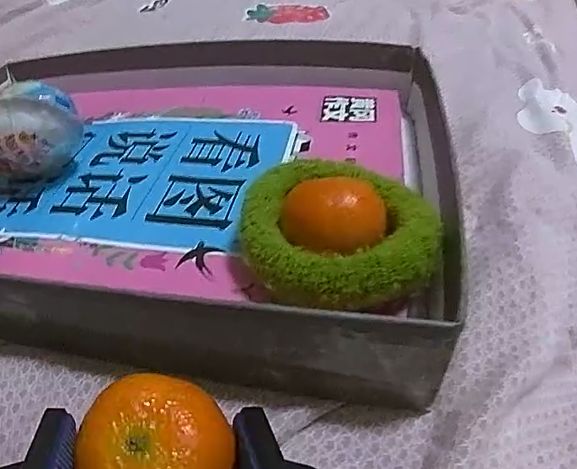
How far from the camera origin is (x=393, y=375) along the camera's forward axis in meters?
0.145

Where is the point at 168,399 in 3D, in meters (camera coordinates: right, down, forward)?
(-0.026, 0.036, 0.107)

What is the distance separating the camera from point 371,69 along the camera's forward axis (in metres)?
0.315

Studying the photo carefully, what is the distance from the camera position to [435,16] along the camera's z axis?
442 millimetres

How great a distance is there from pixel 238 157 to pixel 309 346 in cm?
13.8

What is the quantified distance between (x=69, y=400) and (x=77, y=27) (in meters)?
0.426

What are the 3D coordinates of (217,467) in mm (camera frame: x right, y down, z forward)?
(-14, 50, 103)

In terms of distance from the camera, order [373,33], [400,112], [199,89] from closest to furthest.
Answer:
[400,112], [199,89], [373,33]

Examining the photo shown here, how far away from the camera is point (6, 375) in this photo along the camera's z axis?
6.31 inches

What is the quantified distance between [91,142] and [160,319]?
0.176 m

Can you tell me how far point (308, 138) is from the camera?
10.70 inches

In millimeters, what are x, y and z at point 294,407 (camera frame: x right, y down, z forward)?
(3, 53, 155)

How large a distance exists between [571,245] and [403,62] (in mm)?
154

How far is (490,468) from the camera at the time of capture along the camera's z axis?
13.0 centimetres

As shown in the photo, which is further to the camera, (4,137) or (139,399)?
(4,137)

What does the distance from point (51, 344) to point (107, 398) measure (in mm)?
74

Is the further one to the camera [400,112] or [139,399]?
[400,112]

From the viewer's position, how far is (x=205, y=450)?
0.102 m

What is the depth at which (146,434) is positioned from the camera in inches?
3.95

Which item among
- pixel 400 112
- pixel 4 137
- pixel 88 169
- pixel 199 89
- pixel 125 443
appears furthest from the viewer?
pixel 199 89

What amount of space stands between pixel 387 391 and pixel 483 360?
36 mm

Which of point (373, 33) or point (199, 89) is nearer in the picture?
point (199, 89)

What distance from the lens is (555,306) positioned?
0.180 meters
